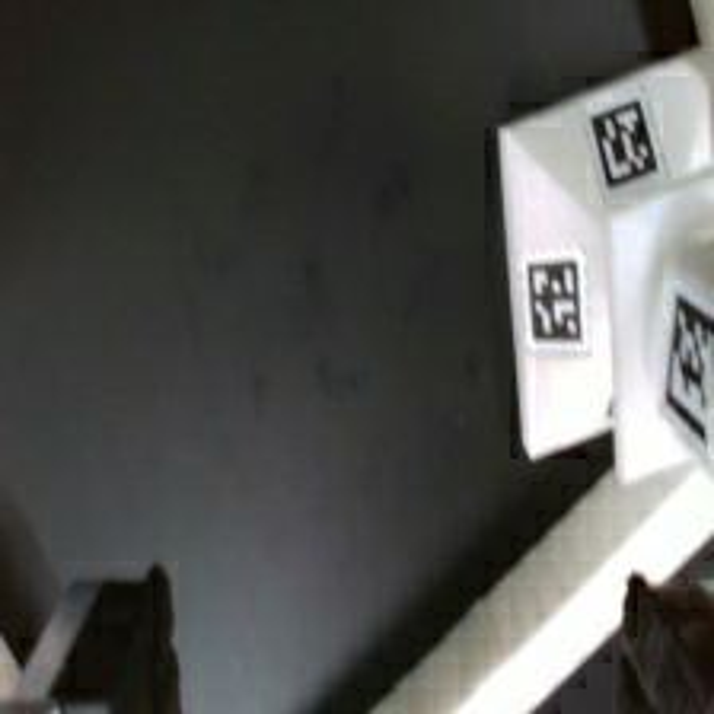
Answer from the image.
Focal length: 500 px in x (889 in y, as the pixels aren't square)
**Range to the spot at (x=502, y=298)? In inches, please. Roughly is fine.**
~9 in.

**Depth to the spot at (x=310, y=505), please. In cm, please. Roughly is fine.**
~24 cm.

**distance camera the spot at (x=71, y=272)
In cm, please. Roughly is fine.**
~22 cm.

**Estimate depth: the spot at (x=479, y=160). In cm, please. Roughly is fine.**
~22 cm.

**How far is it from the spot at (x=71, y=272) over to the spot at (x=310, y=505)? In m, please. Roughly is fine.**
~0.12 m.

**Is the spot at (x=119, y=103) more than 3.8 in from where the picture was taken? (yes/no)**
Yes.

